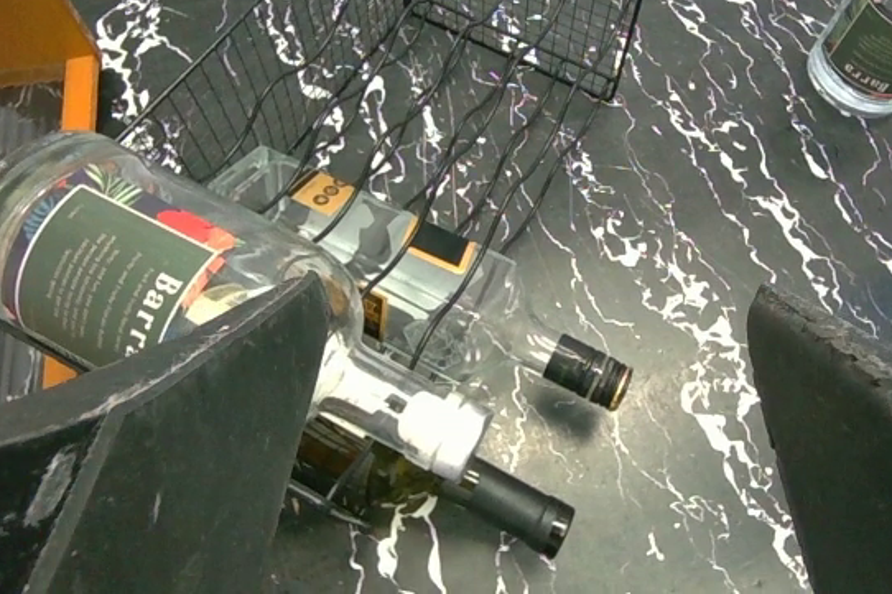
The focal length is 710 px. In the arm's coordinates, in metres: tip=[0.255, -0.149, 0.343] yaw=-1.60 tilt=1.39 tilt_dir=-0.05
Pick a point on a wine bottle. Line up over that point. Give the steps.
Wine bottle: pixel (107, 255)
Where the gripper would land: (477, 484)
Offset right in the picture ≈ -0.155 m
Offset up in the picture ≈ 0.062 m
Picture right, in the arm's axes = (cos(yaw), sin(yaw)) = (cos(-1.60), sin(-1.60)) = (-0.029, -1.000)
Picture up, in the arm's axes = (-sin(yaw), cos(yaw)) = (1.000, -0.029)
Move = offset right × picture right + offset up × picture up = -0.155 × (-0.029, -1.000) + 0.062 × (1.000, -0.029) = (0.066, 0.153) m
New position = tip + move = (0.255, -0.149) + (0.066, 0.153) = (0.321, 0.004) m
Length of the move = √(0.066² + 0.153²) = 0.167 m
Lined up already (within 0.02 m)? 0.167 ≥ 0.02, so no
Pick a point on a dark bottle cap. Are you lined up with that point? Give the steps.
Dark bottle cap: pixel (588, 372)
Where the gripper would land: (477, 484)
Offset right in the picture ≈ 0.061 m
Offset up in the picture ≈ 0.062 m
Picture right, in the arm's axes = (cos(yaw), sin(yaw)) = (cos(-1.60), sin(-1.60)) = (-0.029, -1.000)
Picture up, in the arm's axes = (-sin(yaw), cos(yaw)) = (1.000, -0.029)
Move = offset right × picture right + offset up × picture up = 0.061 × (-0.029, -1.000) + 0.062 × (1.000, -0.029) = (0.060, -0.063) m
New position = tip + move = (0.255, -0.149) + (0.060, -0.063) = (0.315, -0.212) m
Length of the move = √(0.060² + (-0.063)²) = 0.087 m
Lined up (within 0.02 m)? 0.087 ≥ 0.02, so no
